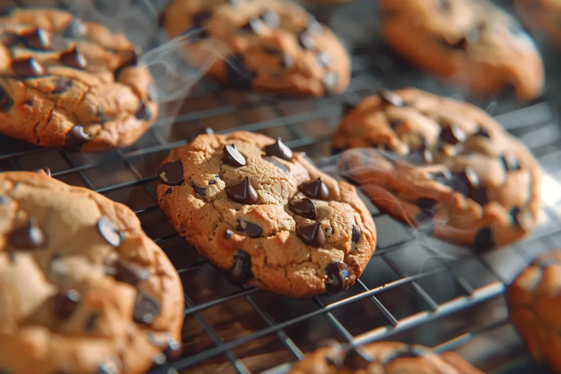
Given the spot at column 186, row 12 and the cookie with cracked surface near column 266, row 213, return the one closer to the camera.
cookie with cracked surface near column 266, row 213
How far is the cookie with cracked surface near column 266, row 213 located from the dark chocolate chunk near column 27, row 236 (millimetres)?
75
which is deeper the spot at column 531, row 177 or the spot at column 104, row 278
spot at column 531, row 177
How far is the dark chocolate chunk near column 27, row 236 from where the picture was taken (millimetres)?
223
